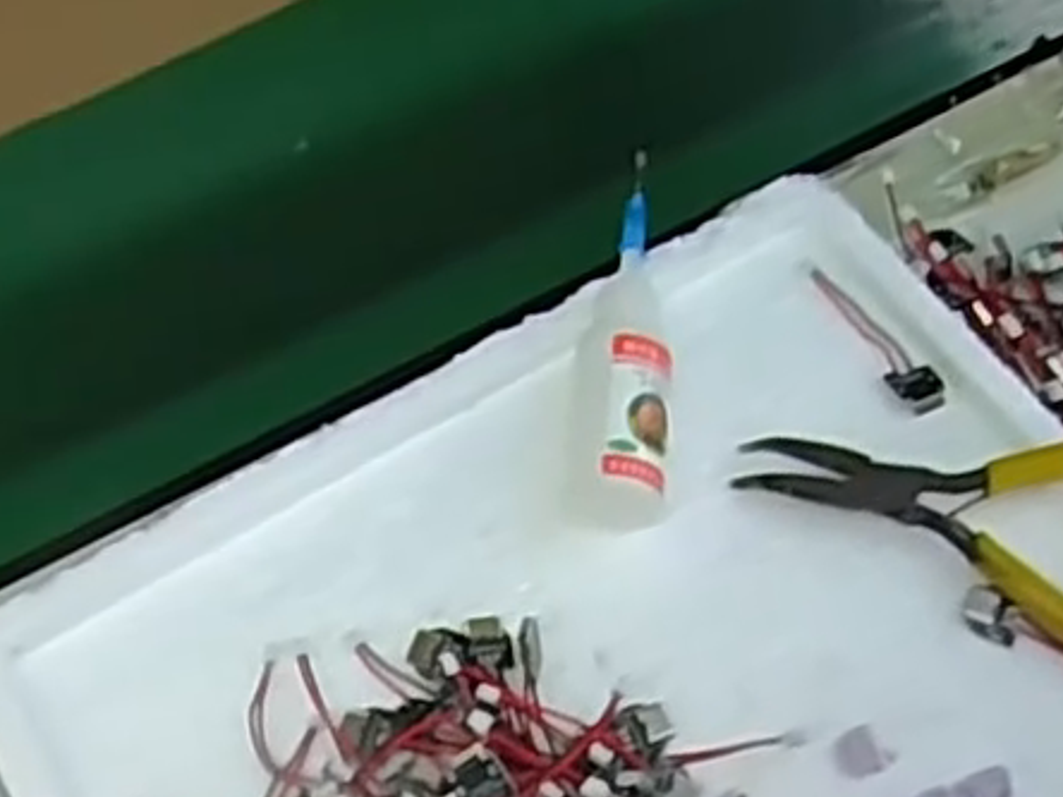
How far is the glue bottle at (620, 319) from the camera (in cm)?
36.5
